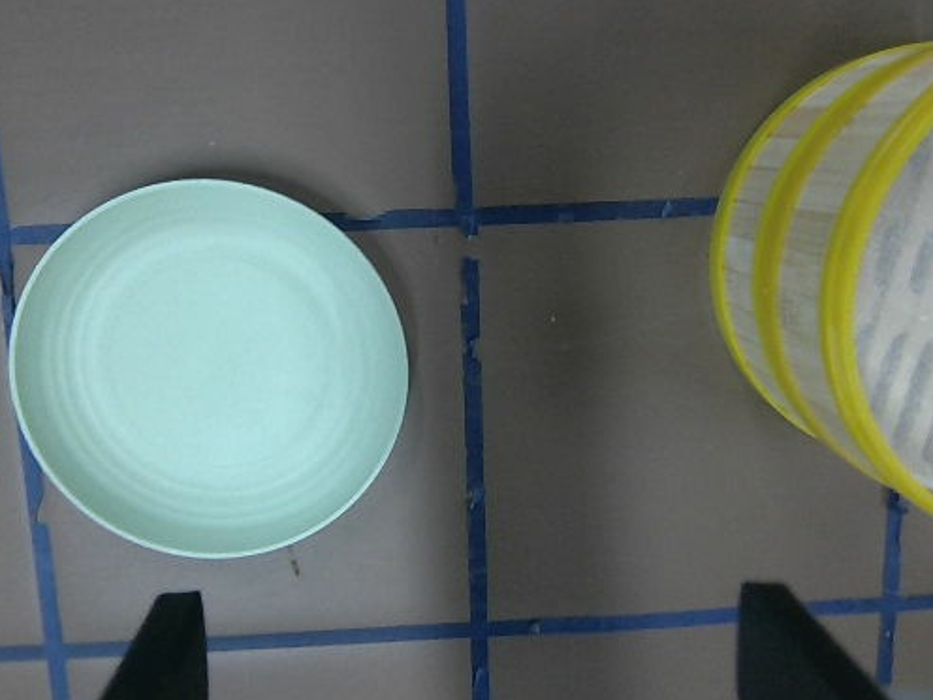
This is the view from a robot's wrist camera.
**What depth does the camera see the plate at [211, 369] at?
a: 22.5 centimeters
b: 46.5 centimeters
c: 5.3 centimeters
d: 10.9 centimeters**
b

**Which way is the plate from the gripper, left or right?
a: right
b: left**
b

